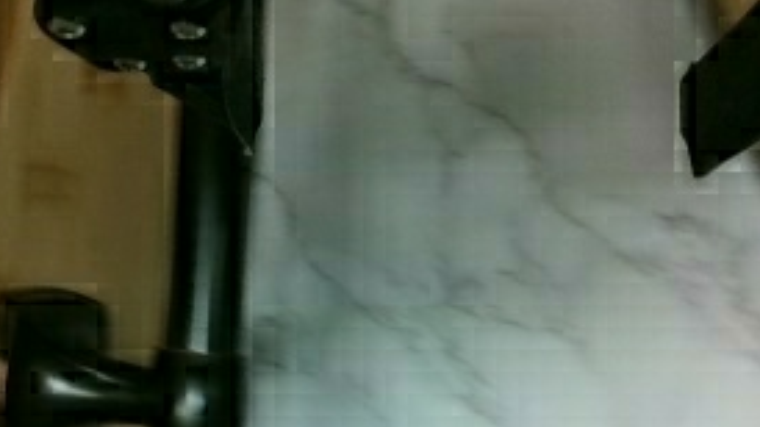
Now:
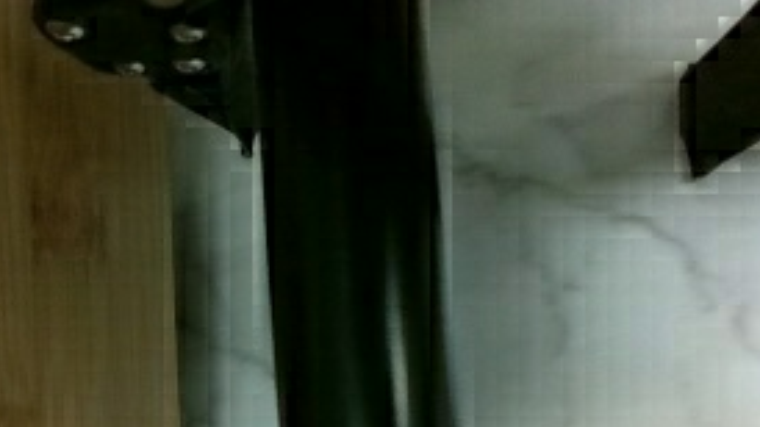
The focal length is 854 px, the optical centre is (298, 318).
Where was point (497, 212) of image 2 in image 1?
[426, 101]
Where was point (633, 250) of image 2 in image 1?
[501, 136]
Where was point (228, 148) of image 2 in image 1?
[268, 38]
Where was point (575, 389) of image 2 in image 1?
[451, 218]
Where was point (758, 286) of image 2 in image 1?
[569, 167]
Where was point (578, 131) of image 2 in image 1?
[483, 54]
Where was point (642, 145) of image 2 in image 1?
[519, 68]
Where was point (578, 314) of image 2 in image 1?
[461, 172]
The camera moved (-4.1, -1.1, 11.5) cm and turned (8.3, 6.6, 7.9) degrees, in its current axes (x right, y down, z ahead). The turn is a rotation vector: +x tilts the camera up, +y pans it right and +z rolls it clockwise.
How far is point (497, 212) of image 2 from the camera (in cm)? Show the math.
Match in image 1: (426, 101)
Lens distortion: small
Without the rotation = (426, 101) rotated by (-8.3, -6.6, -7.9) degrees = (303, 222)
Disparity in x = 303 - 497 = -194 px
Pixels from centre = 303 - 298 = 5 px
Depth = (focal length * move right - pixels from centre * move ahead) / disparity = (854 * (-4.1) - 5 * 11.5) / (-194) = (-3501.4 - 57.5) / (-194) = -3558.9 / (-194) = 18.3 cm
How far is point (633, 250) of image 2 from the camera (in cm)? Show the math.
Match in image 1: (501, 136)
Lens distortion: small
Without the rotation = (501, 136) rotated by (-8.3, -6.6, -7.9) degrees = (379, 246)
Disparity in x = 379 - 633 = -254 px
Pixels from centre = 379 - 298 = 81 px
Depth = (focal length * move right - pixels from centre * move ahead) / disparity = (854 * (-4.1) - 81 * 11.5) / (-254) = (-3501.4 - 931.5) / (-254) = -4432.9 / (-254) = 17.5 cm
